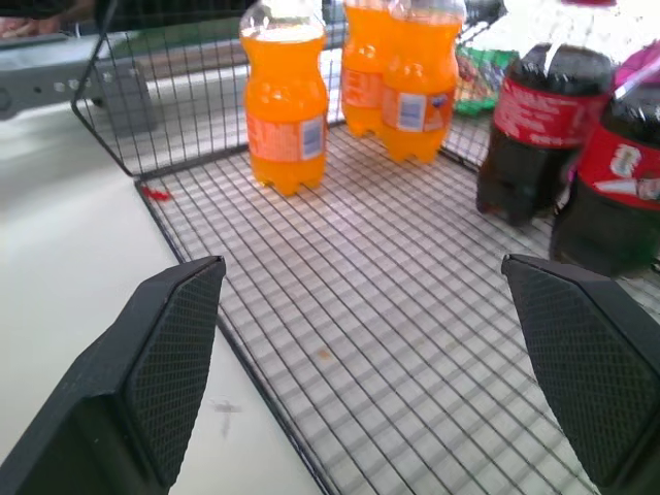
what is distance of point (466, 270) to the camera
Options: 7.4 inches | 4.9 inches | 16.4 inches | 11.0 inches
11.0 inches
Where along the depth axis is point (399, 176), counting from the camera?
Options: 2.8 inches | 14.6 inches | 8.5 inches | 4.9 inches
14.6 inches
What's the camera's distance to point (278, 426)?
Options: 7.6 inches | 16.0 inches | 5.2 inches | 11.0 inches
7.6 inches
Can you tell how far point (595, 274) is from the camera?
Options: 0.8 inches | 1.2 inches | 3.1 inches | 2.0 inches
3.1 inches
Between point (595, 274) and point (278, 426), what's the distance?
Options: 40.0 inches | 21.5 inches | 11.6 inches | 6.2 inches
6.2 inches
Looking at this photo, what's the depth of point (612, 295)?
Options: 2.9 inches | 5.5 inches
2.9 inches
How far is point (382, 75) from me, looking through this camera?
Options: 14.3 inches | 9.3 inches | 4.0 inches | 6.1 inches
14.3 inches
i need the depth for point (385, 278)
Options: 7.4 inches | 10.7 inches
10.7 inches
